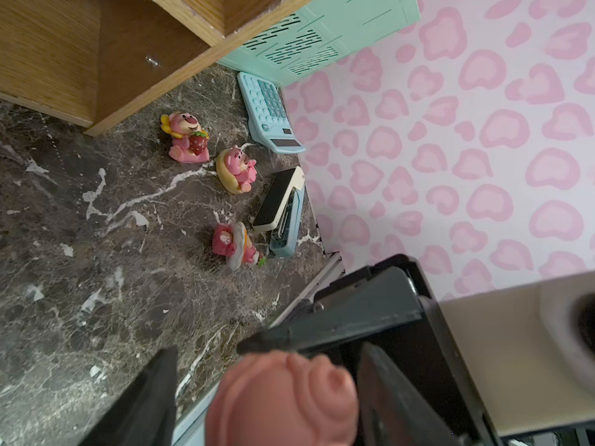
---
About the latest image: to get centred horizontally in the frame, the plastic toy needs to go right.
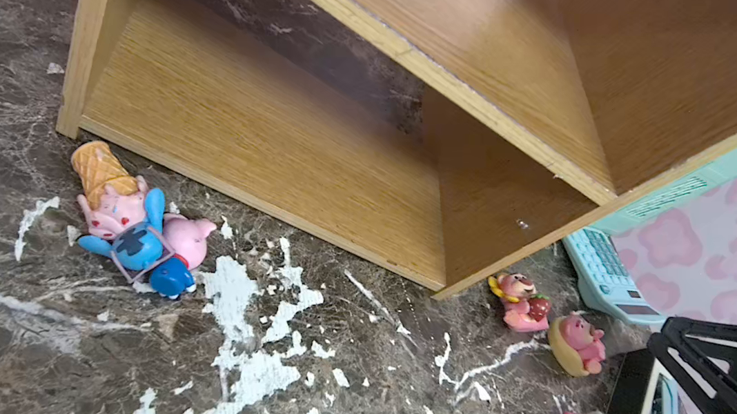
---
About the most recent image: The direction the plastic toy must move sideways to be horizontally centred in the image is left.
